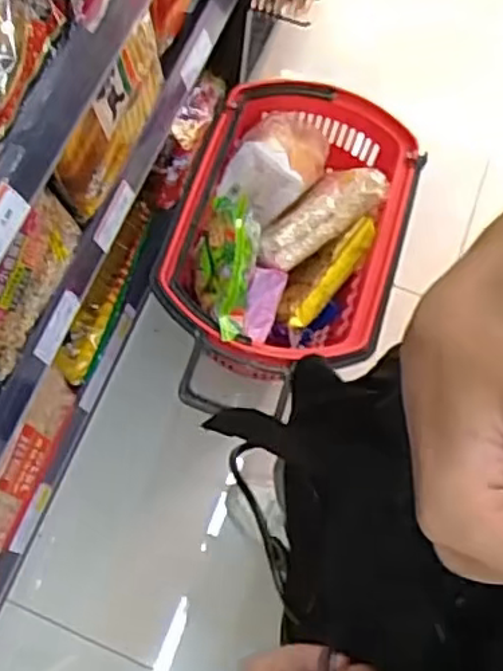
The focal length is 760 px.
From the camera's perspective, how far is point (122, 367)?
1370 millimetres

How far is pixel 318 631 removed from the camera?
409 mm

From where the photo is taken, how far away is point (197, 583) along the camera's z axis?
4.504 feet

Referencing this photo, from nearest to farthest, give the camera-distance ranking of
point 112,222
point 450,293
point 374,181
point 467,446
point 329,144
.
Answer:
point 467,446
point 450,293
point 112,222
point 374,181
point 329,144

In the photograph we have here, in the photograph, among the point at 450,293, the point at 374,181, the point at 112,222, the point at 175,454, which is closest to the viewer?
the point at 450,293

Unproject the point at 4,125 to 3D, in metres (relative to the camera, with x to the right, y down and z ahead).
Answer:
(-0.214, -0.182, 0.633)

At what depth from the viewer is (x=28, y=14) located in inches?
25.71

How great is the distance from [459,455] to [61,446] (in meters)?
1.02

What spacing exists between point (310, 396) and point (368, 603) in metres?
0.14

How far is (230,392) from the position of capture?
4.594ft

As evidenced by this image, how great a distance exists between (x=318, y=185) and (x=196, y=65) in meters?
0.27

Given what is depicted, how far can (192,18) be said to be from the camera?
1.07m

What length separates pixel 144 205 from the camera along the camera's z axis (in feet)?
4.17

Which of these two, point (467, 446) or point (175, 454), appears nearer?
point (467, 446)

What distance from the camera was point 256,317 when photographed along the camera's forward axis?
3.692ft

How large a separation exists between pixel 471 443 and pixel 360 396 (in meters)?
0.21

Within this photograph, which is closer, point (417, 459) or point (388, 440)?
point (417, 459)

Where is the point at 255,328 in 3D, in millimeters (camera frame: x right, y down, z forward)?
(5, -12, 1132)

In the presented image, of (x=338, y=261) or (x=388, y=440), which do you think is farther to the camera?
(x=338, y=261)

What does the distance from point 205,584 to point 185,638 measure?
0.10m

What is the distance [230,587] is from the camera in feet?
4.54

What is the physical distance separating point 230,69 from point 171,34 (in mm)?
400

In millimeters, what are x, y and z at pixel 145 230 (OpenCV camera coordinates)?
(-182, -181, 1290)
